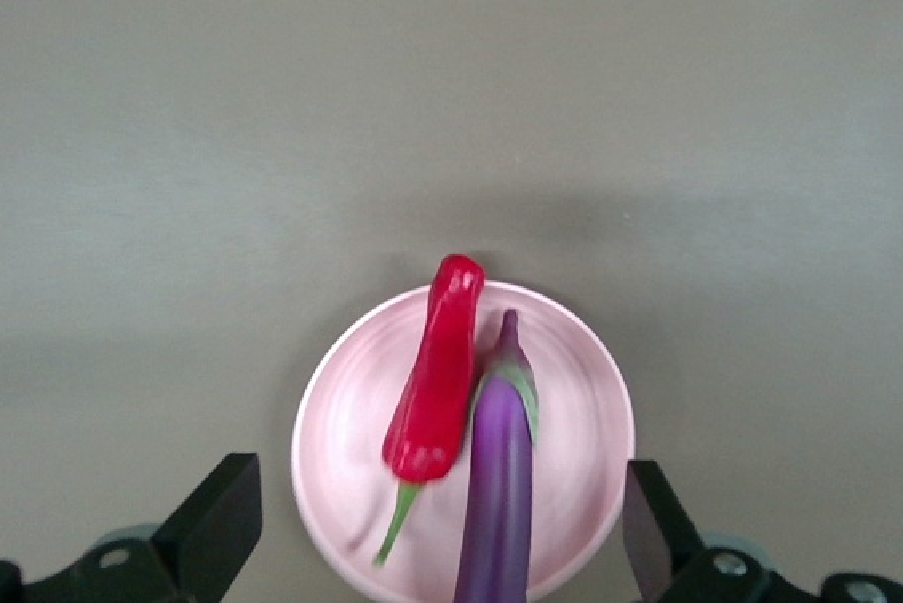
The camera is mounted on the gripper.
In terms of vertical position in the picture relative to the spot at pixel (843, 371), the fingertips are further down.
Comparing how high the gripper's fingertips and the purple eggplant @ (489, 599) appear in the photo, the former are higher.
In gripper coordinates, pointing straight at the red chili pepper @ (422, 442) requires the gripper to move down.
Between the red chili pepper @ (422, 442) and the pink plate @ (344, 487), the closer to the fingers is the red chili pepper.
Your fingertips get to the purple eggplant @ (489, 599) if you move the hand 14 mm to the right, 131 mm down and 152 mm forward.
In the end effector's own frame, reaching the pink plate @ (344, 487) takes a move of 72 mm to the left, 89 mm down and 195 mm forward.
